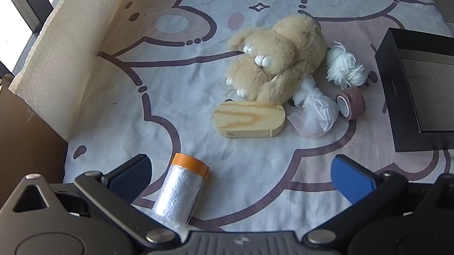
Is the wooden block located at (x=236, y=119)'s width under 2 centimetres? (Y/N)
N.
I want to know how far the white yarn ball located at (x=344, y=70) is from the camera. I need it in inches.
Roughly 14.3 inches from the viewpoint.
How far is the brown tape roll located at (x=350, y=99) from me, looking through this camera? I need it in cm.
The camera is 33.6 centimetres from the brown tape roll located at (x=350, y=99).
